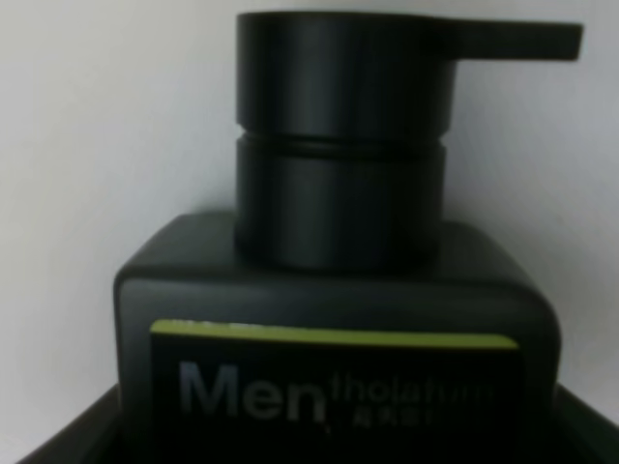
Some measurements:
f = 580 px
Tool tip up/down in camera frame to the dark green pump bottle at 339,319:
up
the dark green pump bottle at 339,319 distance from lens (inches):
2.5
